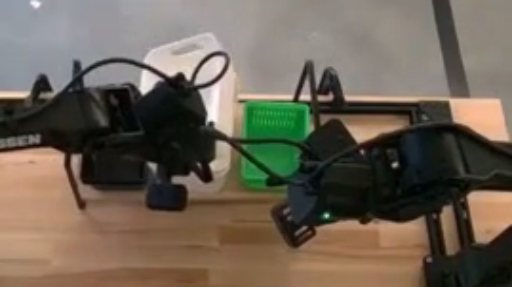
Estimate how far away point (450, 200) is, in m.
0.549
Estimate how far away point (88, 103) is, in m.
0.722
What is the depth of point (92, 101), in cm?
72.4
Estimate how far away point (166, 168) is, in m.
0.873
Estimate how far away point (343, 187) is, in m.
0.582
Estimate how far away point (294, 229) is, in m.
0.695
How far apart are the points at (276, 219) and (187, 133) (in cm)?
19.9
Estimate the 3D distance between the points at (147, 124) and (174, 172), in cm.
13.8
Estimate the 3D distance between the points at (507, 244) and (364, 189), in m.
0.355
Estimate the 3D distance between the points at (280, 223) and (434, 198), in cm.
18.6
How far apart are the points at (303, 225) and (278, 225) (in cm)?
2.8
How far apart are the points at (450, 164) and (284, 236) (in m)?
0.216
